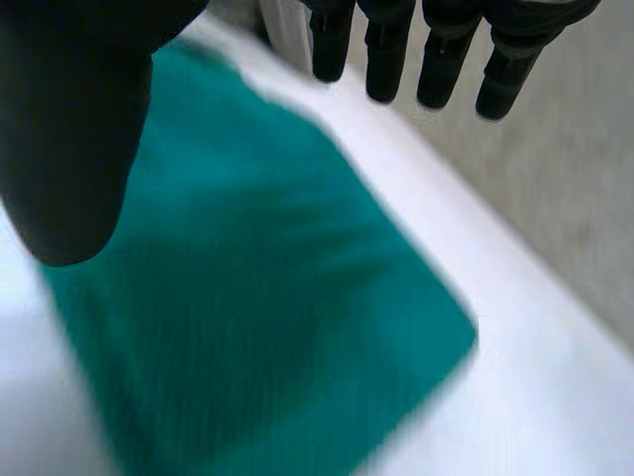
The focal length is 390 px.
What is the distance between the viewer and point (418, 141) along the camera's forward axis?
0.66 metres

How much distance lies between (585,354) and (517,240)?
8.56 inches

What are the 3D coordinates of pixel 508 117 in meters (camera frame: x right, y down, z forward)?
(0.313, -0.188, 0.622)

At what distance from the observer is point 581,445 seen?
279 mm

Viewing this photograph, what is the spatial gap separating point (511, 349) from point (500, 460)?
0.12m

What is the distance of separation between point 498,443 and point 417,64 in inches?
25.86

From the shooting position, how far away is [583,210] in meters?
0.57

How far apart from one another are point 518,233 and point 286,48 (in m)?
0.45

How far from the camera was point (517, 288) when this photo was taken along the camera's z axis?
1.425 ft

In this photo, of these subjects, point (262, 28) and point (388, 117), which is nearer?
point (262, 28)

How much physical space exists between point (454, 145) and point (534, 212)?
0.17 meters

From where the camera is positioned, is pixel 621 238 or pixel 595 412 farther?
pixel 621 238

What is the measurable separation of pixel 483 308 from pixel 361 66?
59.8 centimetres

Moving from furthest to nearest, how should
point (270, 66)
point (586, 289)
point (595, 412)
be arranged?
point (586, 289)
point (270, 66)
point (595, 412)

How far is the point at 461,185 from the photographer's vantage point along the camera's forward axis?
24.64 inches

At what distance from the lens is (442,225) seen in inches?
16.64

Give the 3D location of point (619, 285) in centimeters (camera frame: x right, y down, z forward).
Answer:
(43.3, 7.1, 54.6)

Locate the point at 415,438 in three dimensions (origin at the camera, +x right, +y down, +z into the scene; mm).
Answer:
(51, 101, 193)

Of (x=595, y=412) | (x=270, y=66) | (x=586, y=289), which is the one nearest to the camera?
(x=595, y=412)

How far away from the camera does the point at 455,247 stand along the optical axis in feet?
1.32

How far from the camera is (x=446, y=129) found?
68.8 cm

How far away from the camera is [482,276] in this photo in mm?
395

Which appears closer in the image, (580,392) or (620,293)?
(580,392)
